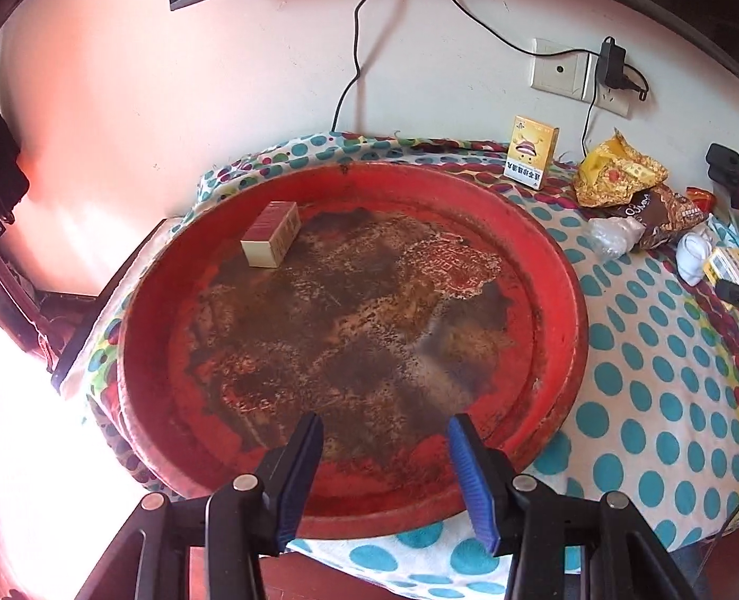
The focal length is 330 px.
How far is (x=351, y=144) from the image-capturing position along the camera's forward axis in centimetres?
45.4

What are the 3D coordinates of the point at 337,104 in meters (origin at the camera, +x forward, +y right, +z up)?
(0.452, -0.053, 0.314)

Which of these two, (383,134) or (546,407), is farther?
(383,134)

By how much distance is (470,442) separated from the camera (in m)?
0.089

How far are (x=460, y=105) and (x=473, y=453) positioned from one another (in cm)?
49.0

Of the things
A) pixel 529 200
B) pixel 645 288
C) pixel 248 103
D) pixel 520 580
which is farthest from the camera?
pixel 248 103

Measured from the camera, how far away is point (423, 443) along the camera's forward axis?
0.157 metres

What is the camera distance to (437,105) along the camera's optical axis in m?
0.428

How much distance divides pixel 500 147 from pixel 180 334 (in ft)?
1.582

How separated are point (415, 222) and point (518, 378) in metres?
0.174

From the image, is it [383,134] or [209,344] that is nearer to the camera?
[209,344]

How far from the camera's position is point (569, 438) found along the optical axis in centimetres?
14.7

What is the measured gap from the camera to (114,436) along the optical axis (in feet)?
0.797

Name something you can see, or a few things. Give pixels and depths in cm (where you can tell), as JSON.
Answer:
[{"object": "crumpled yellow packet", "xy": [618, 176], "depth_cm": 28.2}, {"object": "rolled white sock", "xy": [695, 250]}, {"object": "dark red box", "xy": [272, 227], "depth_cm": 25.6}, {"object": "round red tray", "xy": [560, 264], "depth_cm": 19.8}, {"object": "brown snack bag", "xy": [666, 216]}]

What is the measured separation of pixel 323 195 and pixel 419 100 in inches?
9.82

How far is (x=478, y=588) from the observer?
119 millimetres

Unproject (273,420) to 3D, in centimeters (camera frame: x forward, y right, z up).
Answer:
(17.1, -5.5, -6.7)

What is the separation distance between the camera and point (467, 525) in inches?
4.90
